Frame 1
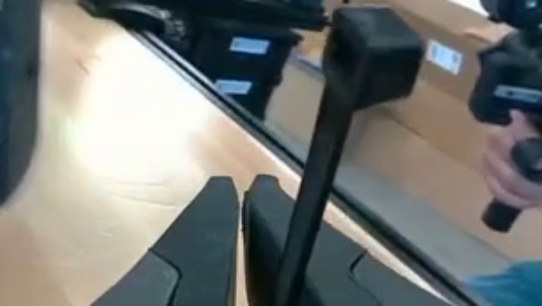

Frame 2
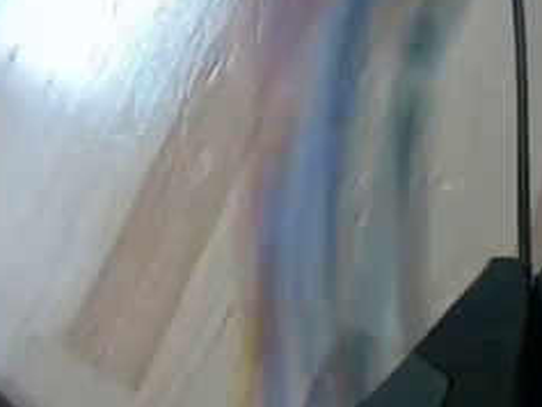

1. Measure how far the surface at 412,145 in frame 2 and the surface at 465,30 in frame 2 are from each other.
3.1 cm
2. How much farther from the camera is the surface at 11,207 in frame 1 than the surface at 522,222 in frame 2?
2.3 cm
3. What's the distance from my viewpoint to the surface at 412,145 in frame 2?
16.9 cm
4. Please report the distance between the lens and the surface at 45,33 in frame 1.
30.7 cm
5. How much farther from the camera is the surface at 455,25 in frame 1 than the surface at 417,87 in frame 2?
239.6 cm
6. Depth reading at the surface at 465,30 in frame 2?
17.1 cm
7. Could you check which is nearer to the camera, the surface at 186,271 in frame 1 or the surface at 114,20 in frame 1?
the surface at 186,271 in frame 1
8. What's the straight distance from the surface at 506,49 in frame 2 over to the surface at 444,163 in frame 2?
3.1 cm
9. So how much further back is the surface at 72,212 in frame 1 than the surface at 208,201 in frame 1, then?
9.1 cm
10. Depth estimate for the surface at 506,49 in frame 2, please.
16.4 cm
